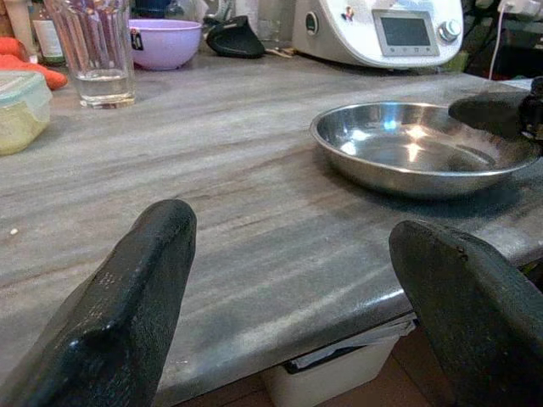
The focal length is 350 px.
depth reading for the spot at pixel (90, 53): 35.3 cm
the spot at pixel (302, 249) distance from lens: 18.9 cm
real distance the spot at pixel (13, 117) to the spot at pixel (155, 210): 25.3 cm
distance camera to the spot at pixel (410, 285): 9.5 cm
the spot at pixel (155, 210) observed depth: 8.9 cm
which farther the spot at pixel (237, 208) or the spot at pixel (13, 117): the spot at pixel (13, 117)
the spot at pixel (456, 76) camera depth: 60.6 cm
